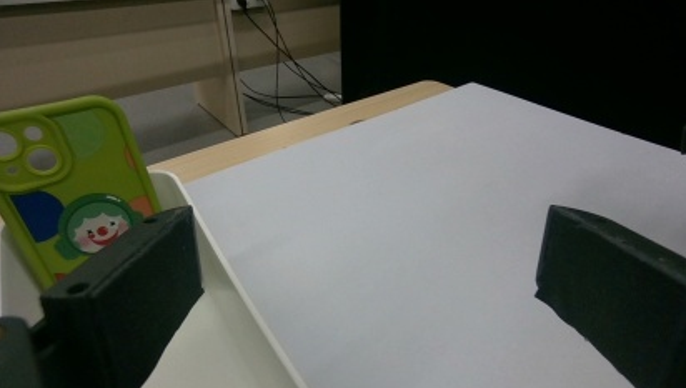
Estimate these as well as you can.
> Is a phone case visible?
Yes
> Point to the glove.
I can't spot any glove.
